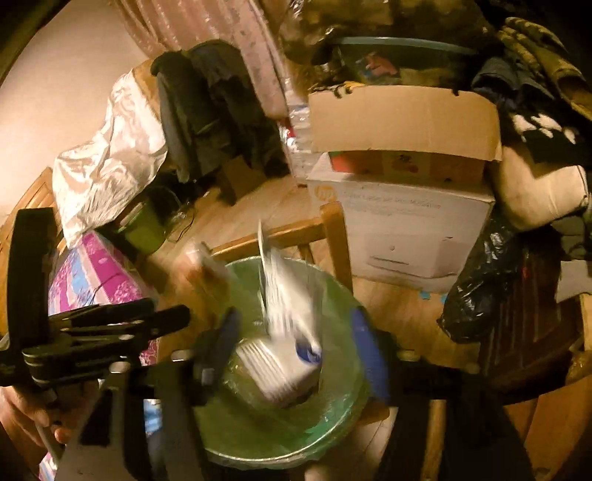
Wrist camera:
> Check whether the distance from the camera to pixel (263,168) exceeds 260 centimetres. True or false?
False
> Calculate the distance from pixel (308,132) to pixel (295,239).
It comes to 61.0 centimetres.
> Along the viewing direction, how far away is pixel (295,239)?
I'd say 34.4 centimetres.
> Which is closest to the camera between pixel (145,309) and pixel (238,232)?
It's pixel (145,309).
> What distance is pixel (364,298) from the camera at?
Depth: 77.7 centimetres.
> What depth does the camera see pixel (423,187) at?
Roughly 45.1 centimetres.
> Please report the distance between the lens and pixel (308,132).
Somewhere near 77.1 centimetres.
